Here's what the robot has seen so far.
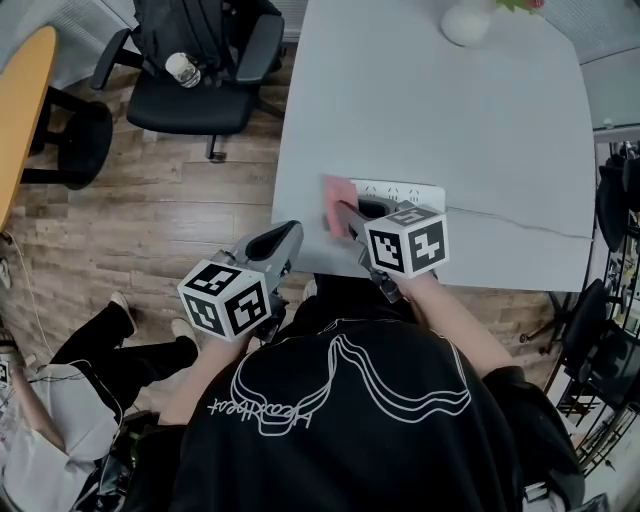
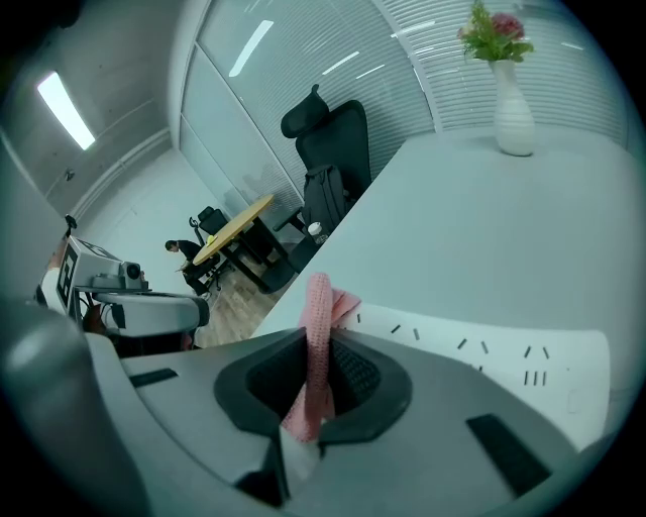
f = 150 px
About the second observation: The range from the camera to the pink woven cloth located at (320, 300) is 9.1 centimetres.
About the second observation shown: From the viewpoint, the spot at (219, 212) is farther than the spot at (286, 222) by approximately 172.2 centimetres.
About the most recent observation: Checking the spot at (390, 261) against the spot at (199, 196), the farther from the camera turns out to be the spot at (199, 196).
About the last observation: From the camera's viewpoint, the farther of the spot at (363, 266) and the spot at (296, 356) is the spot at (363, 266).
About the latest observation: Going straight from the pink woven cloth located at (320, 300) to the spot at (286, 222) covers 93.2 centimetres.
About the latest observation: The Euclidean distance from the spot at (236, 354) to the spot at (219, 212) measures 340.7 centimetres.
